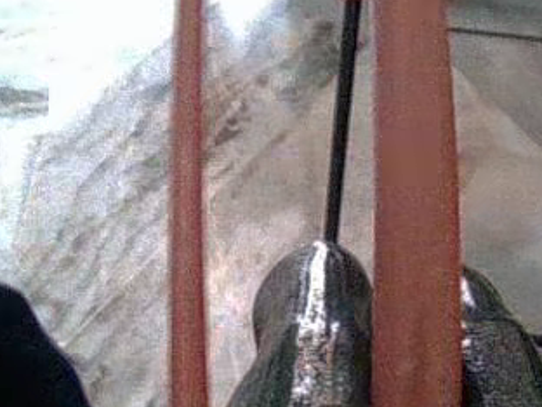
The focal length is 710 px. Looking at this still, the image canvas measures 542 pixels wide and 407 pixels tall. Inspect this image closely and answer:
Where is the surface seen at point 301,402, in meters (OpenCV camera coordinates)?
(0.003, 0.017, 0.060)

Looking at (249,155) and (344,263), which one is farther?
(249,155)

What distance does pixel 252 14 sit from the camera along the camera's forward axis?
1275 mm

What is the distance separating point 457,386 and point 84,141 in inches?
41.93

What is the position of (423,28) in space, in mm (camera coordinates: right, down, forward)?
(16, -18, 73)

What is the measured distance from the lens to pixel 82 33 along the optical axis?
4.107 feet

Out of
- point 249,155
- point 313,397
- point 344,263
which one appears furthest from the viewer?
point 249,155

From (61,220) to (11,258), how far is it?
8.3cm

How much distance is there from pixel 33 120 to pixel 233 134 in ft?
0.998

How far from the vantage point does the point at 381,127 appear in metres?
0.071

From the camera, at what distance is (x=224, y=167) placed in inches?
40.90

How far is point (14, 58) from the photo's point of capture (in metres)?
1.213

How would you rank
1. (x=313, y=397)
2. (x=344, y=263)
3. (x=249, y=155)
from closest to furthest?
(x=313, y=397)
(x=344, y=263)
(x=249, y=155)

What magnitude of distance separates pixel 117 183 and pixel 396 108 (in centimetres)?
98.1

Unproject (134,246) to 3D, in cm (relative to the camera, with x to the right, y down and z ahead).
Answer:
(-17.9, 5.9, 94.9)

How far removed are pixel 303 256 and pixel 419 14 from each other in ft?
0.099

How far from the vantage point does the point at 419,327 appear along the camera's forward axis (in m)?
0.063

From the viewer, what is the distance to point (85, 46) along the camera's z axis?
1.230 m

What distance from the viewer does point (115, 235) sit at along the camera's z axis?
96.3 centimetres

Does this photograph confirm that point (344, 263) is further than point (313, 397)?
Yes

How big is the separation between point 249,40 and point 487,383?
120.2cm

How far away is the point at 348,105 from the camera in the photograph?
0.844m
